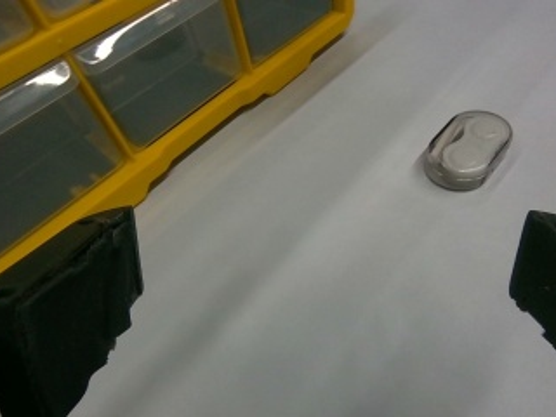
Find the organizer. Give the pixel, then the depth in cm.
(185, 146), 29.2 centimeters
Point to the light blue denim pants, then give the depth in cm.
The camera can't see the light blue denim pants from here.
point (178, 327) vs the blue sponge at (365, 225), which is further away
I can't find the blue sponge in this picture.
